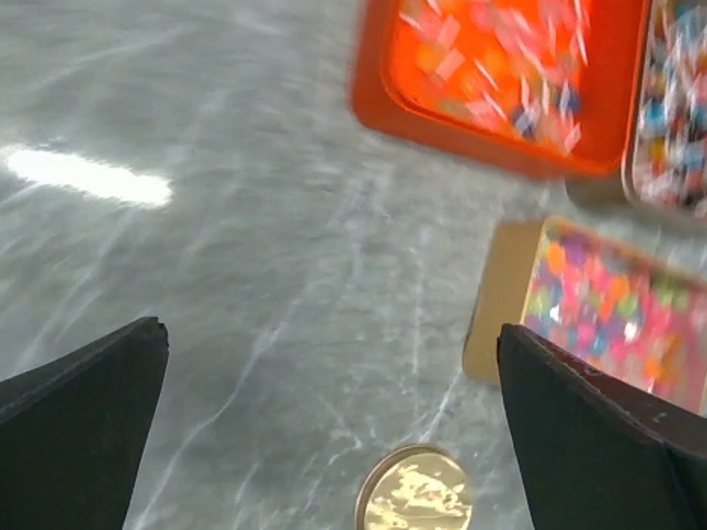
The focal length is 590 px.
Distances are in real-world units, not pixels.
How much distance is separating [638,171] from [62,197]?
1.376 ft

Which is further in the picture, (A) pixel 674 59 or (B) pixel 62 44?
(A) pixel 674 59

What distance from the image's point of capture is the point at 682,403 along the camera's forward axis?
0.472 meters

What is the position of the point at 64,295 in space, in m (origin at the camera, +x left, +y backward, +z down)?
(0.152, -0.308, 0.016)

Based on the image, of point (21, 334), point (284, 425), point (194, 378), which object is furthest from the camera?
point (284, 425)

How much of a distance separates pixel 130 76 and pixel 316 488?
26.6 centimetres

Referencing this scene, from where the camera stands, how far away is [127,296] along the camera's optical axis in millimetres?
321

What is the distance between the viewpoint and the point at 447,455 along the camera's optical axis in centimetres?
40.7

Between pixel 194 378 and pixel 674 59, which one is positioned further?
pixel 674 59

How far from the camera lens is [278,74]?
0.354 metres

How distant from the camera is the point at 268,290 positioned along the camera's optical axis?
354mm

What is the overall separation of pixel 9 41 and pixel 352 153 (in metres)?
0.195

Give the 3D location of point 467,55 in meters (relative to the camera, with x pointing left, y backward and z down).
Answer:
(-0.078, -0.402, -0.143)

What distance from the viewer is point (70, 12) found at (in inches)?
12.10

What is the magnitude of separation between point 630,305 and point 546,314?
0.090 meters

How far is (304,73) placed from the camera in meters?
0.361

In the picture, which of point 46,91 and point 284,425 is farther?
point 284,425

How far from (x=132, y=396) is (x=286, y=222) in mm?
238

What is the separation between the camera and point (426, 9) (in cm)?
38.7

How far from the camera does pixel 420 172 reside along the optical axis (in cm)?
39.6

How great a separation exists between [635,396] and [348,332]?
0.285 metres

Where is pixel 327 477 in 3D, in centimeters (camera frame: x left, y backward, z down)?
(1.7, -37.2, 13.4)

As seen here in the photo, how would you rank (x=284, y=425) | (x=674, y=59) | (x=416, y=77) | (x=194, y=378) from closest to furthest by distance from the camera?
1. (x=194, y=378)
2. (x=284, y=425)
3. (x=416, y=77)
4. (x=674, y=59)
